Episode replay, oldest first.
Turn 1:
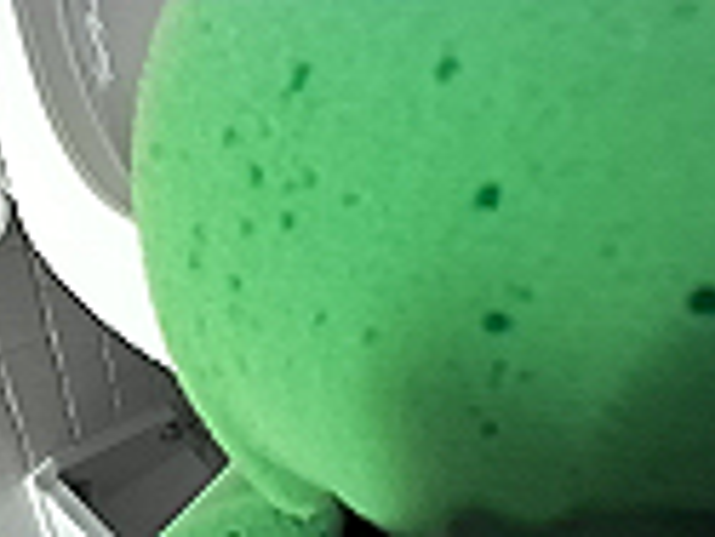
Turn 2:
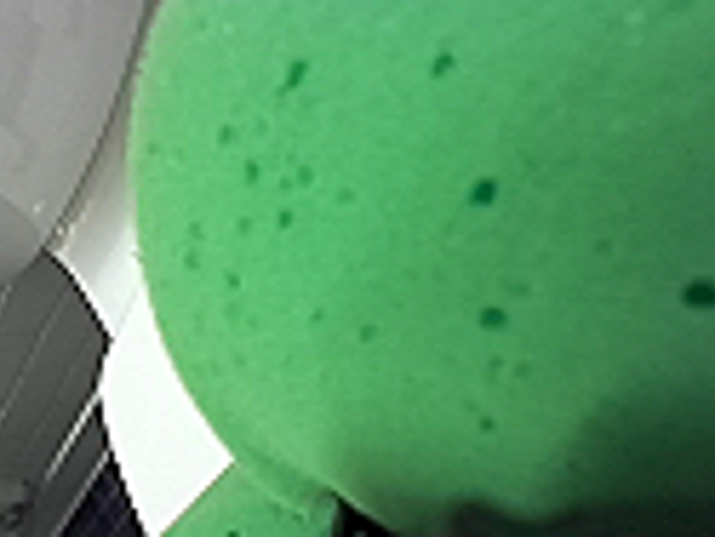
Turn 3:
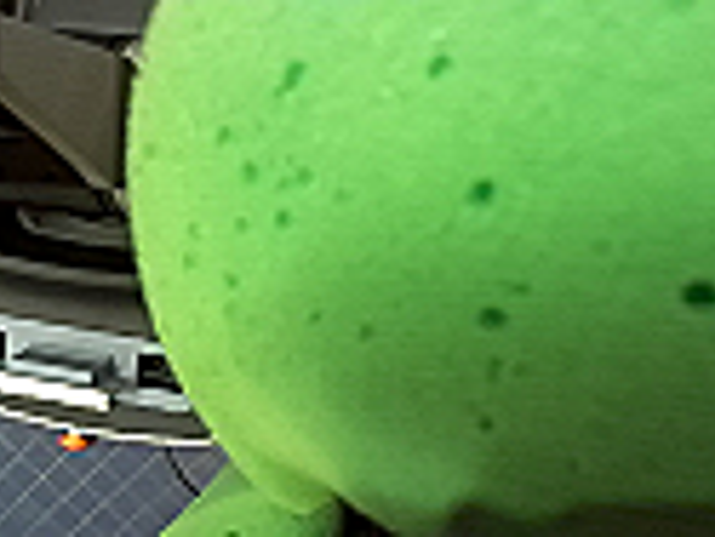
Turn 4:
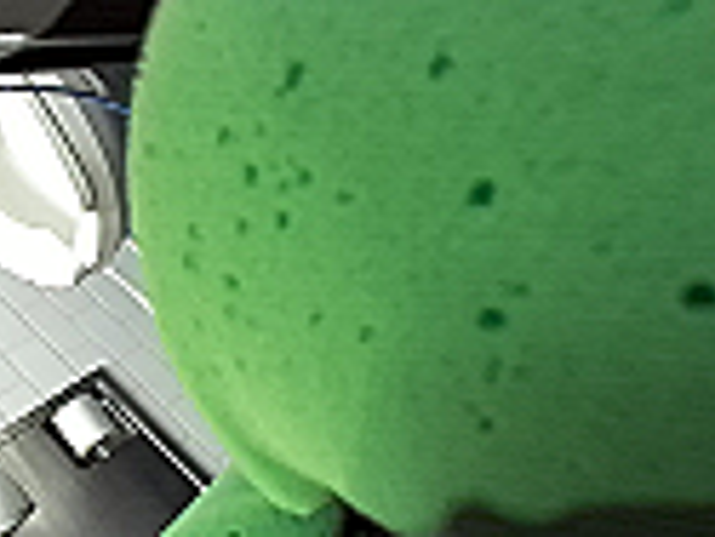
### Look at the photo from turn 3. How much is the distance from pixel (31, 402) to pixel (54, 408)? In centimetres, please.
2.0

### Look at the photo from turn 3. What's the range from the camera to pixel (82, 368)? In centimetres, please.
36.0

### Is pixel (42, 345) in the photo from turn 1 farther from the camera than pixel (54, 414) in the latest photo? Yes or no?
No.

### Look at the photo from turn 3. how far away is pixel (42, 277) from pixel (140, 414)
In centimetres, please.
13.1

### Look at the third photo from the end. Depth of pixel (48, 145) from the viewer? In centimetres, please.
32.4

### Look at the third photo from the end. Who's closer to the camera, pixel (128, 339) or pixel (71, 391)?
pixel (128, 339)

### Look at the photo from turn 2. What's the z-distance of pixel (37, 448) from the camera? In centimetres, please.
80.9

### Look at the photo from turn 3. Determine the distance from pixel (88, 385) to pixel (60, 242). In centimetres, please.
11.8

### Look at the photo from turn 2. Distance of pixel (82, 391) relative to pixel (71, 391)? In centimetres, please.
2.5

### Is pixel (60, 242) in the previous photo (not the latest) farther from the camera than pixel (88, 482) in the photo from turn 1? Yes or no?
No.

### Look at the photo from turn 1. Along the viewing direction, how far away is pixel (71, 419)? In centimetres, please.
83.6

